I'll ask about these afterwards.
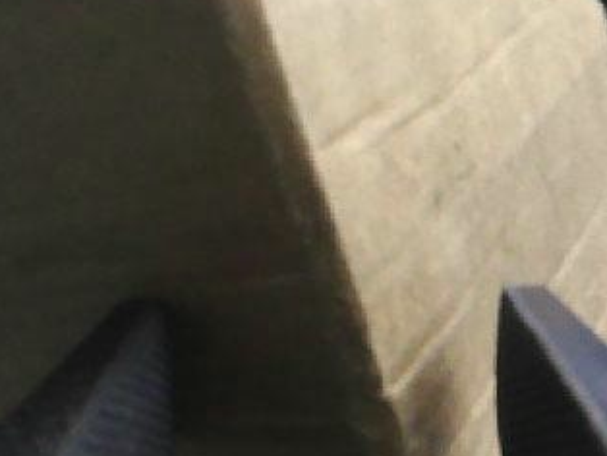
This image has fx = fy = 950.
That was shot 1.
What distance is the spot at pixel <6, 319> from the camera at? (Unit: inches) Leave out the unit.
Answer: 5.1
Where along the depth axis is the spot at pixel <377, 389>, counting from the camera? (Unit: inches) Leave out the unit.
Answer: 4.5
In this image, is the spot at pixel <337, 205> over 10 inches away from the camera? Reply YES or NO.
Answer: NO
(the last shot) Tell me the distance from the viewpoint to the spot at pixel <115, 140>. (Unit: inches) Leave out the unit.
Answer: 4.3
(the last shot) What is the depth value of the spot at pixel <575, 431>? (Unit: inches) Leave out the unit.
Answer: 3.6
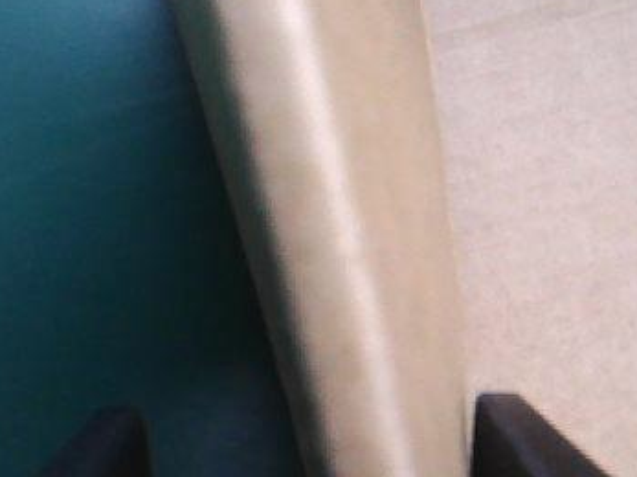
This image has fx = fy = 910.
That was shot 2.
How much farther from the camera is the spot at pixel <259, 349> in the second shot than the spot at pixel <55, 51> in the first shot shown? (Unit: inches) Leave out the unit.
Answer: 2.0
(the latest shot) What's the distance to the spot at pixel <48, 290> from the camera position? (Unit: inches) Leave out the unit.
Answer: 5.9
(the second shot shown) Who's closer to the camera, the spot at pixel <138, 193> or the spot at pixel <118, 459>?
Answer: spot at pixel <118, 459>
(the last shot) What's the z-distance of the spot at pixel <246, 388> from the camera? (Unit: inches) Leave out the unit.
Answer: 6.3
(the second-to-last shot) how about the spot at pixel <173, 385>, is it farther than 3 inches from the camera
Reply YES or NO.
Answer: YES
